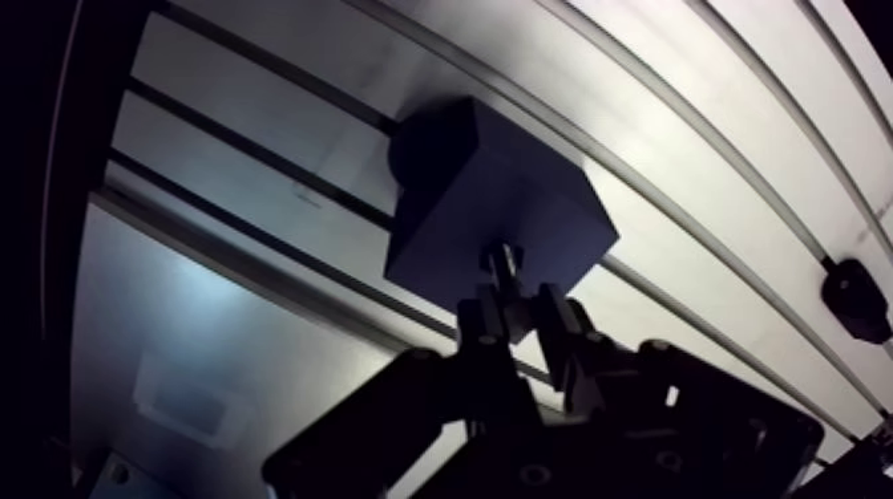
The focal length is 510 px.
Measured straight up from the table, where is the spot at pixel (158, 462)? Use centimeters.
Around 1.5 cm

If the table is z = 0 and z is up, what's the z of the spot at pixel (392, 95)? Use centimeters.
Around 0.0 cm

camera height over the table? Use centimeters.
Around 25.1 cm

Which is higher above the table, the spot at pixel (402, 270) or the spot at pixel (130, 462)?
The spot at pixel (402, 270)

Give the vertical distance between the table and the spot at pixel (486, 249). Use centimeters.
Around 7.2 cm

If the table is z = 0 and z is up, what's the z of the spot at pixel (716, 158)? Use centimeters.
Around 0.0 cm

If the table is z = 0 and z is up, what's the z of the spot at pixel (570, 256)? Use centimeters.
Around 7.1 cm

